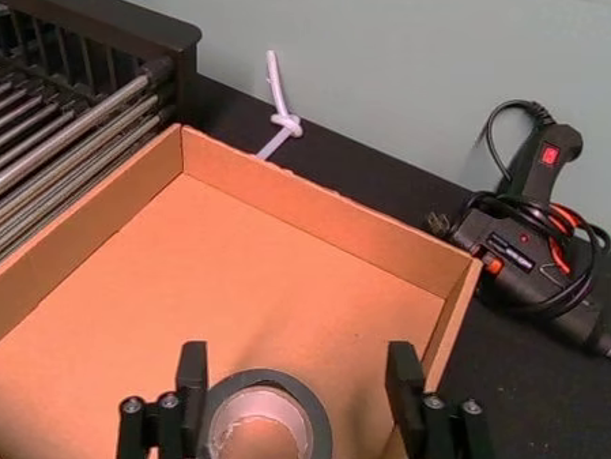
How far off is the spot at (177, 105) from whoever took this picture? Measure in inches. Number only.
13.1
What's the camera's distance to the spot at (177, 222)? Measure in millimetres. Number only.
330
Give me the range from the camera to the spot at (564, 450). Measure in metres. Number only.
0.263
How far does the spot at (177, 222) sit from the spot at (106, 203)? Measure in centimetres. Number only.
4.8
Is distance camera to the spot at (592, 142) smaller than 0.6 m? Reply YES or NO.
YES
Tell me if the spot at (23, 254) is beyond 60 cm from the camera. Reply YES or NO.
NO
